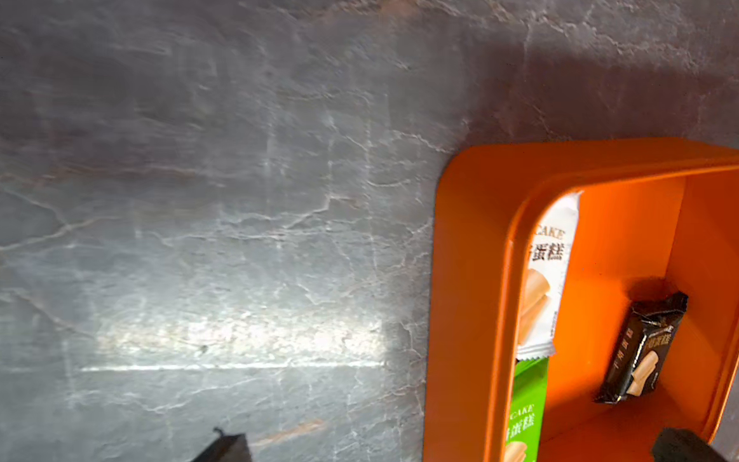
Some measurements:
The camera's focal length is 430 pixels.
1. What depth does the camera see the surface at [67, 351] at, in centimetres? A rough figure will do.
16 centimetres.
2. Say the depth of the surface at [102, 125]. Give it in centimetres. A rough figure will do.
14 centimetres.
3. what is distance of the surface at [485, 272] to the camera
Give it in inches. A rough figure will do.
6 inches.
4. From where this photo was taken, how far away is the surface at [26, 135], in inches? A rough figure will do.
5 inches.
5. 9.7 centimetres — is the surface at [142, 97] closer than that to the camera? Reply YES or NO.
NO.
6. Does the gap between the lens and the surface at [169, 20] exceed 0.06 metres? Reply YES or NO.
YES.
